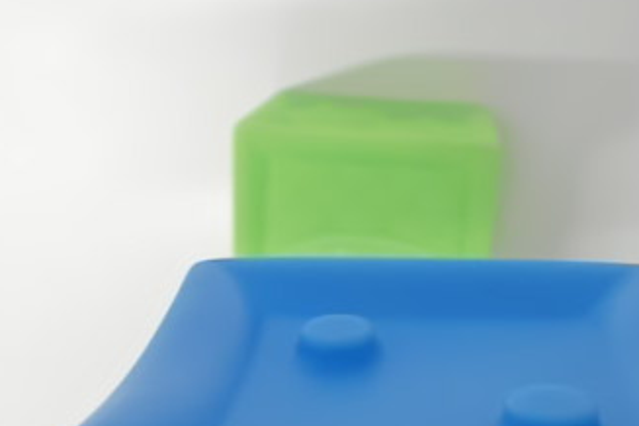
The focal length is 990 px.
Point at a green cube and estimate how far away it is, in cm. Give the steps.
Location: (340, 174)
Edges: (235, 172), (498, 175)
Span in the image = √((498 − 235)² + (175 − 172)²) = 263 px
Physical span ≈ 5.4 cm
Depth = focal length × physical span ÷ span in the image = 990 × 5.4 ÷ 263 = 20.3 cm
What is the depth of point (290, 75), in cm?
24.9
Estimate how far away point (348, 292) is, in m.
0.104
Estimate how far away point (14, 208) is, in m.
0.260
